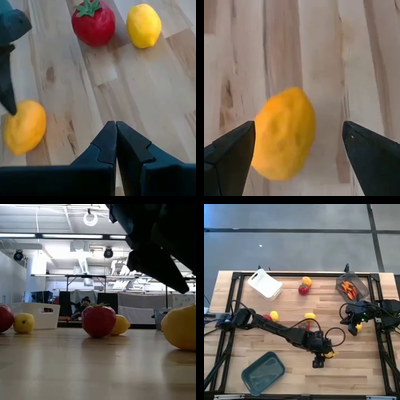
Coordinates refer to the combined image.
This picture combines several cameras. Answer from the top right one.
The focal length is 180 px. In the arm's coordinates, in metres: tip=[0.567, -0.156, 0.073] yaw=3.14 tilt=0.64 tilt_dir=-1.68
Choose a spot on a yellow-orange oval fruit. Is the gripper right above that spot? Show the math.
Yellow-orange oval fruit: at (284, 133)
Going straight down, the gripper lands at: (296, 134)
Gap right in the image ~ -0.010 m
Gap up in the image ~ 0.000 m
Image right, in the arm's axes = (cos(yaw), sin(yaw)) = (cos(3.14), sin(3.14)) = (-1.000, 0.002)
Image up, in the arm's axes = (-sin(yaw), cos(yaw)) = (-0.002, -1.000)
Move = gap right * image right + gap up * image up = -0.010 * (-1.000, 0.002) + 0.000 * (-0.002, -1.000) = (0.010, 0.000) m
Goal = tip + move = (0.567, -0.156) + (0.010, 0.000) = (0.577, -0.156) m
Length of the move = sqrt(0.010**2 + 0.000**2) = 0.010 m
Lined up (within 0.02 m)? 0.010 < 0.02, so yes
